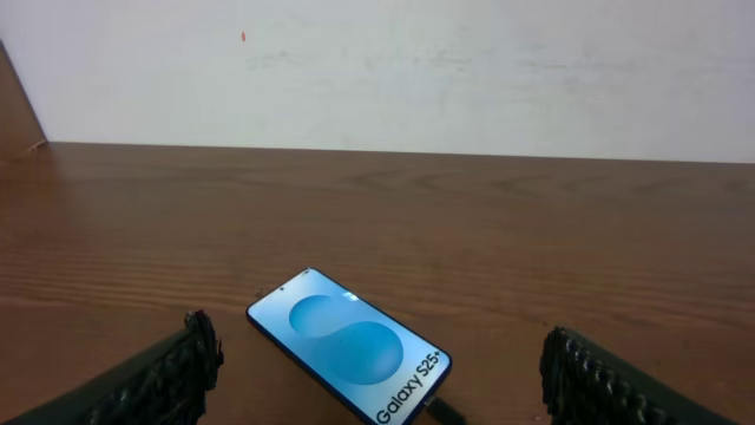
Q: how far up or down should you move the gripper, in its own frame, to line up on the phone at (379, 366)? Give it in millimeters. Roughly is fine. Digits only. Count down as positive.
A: 144
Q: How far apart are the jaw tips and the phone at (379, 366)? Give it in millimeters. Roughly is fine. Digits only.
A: 189
